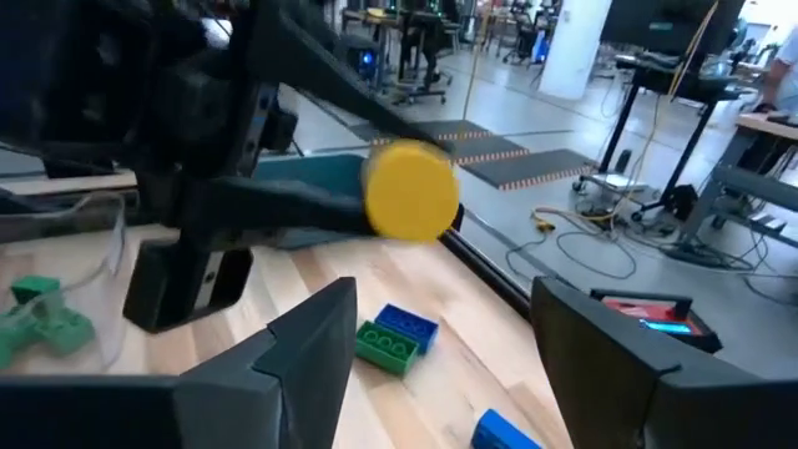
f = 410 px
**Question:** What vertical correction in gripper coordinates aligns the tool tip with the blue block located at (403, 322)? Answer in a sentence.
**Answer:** The gripper's vertical error to the blue block located at (403, 322), expressed in its own frame, is 19.5 cm down.

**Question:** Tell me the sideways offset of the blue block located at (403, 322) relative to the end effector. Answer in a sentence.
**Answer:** Relative to the jaws, the side-to-side position of the blue block located at (403, 322) is 1.2 cm left.

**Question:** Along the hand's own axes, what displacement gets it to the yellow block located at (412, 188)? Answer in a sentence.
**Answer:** Measured from the fingertips in the gripper's own frame, the yellow block located at (412, 188) lies 0.8 cm left, 2.2 cm up and 2.9 cm forward.

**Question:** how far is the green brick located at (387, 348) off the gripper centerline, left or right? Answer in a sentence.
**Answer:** To be in line with the green brick located at (387, 348), the fingertips should slide 2.8 cm left.

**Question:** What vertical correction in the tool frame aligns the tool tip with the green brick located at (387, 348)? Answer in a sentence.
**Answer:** The gripper's vertical error to the green brick located at (387, 348), expressed in its own frame, is 20.2 cm down.

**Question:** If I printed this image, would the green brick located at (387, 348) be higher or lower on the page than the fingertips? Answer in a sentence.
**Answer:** In the image, the green brick located at (387, 348) appears lower than the fingertips.

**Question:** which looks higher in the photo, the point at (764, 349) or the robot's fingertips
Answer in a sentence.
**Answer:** In the photo, the robot's fingertips appear higher than the point at (764, 349).

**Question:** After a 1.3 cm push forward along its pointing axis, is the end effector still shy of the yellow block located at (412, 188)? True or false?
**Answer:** true

